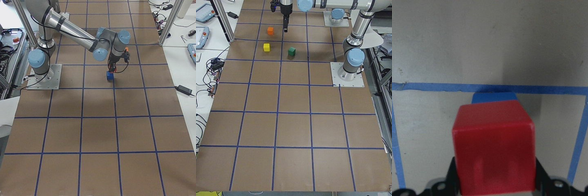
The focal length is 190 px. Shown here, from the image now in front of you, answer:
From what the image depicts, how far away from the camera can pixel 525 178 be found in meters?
0.125

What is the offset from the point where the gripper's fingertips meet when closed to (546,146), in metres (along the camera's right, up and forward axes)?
(0.070, -0.005, 0.088)

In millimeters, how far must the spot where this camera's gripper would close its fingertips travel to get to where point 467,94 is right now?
92

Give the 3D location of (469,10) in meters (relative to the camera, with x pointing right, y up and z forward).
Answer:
(-0.021, 0.087, 0.189)

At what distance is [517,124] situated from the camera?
0.387ft

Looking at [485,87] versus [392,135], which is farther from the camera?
[392,135]

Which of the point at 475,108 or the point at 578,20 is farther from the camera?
the point at 578,20

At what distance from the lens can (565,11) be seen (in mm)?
191

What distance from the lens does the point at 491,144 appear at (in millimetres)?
118

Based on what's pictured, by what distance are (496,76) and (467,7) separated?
0.251ft

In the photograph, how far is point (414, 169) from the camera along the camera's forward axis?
0.853 feet

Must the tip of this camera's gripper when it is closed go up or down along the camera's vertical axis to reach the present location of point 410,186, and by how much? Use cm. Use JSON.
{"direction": "down", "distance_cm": 7.2}

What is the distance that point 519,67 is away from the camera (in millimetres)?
211

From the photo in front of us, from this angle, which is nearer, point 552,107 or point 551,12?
point 551,12

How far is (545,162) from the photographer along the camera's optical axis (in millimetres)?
258

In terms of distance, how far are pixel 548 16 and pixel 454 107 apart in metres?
0.142

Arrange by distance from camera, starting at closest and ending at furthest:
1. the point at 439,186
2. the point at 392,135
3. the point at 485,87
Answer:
the point at 439,186, the point at 485,87, the point at 392,135

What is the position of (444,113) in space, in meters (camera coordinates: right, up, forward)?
(-0.055, -0.019, 0.229)

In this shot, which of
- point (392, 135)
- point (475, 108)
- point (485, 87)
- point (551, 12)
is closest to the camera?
point (475, 108)

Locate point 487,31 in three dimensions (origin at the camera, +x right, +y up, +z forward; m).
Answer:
(-0.003, 0.069, 0.196)

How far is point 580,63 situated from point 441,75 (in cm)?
15.3

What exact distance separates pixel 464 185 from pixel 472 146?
2.9 centimetres

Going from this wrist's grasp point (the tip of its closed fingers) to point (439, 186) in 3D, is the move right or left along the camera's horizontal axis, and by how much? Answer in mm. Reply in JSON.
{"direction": "left", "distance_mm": 33}

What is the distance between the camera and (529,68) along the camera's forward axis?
211mm

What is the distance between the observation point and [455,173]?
0.126 m

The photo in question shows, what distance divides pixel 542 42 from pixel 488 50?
5.7 centimetres
